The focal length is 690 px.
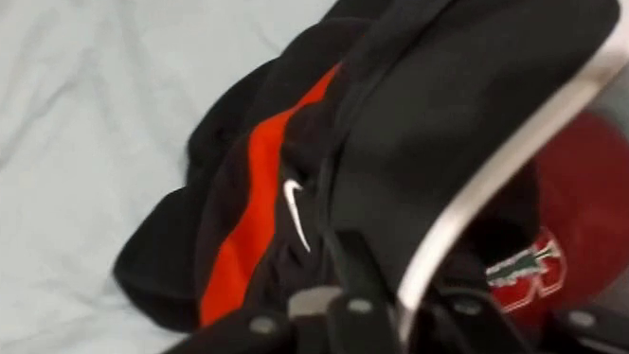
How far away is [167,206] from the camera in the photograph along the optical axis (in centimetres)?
50.0

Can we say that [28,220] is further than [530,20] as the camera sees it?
Yes

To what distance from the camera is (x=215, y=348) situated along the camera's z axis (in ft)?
0.364

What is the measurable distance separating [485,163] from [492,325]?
3.1cm

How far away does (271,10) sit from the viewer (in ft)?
1.731

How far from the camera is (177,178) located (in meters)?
0.532

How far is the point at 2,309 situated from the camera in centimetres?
56.9

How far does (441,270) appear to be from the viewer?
0.145 m

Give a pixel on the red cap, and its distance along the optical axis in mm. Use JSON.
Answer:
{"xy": [596, 198], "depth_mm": 354}

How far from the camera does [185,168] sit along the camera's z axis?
530mm

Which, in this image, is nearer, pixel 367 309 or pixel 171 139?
pixel 367 309

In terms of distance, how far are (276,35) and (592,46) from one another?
0.398 meters

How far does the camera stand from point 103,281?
53.9cm

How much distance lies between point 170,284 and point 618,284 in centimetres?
28.0

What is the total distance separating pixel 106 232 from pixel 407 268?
450mm

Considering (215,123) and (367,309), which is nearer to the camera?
(367,309)

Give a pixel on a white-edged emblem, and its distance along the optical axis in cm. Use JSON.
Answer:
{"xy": [545, 279], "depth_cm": 33.4}

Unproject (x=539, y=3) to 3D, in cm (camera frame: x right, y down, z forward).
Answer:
(4.7, -3.7, 15.6)

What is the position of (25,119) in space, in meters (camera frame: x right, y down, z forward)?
(-0.256, -0.051, 0.598)
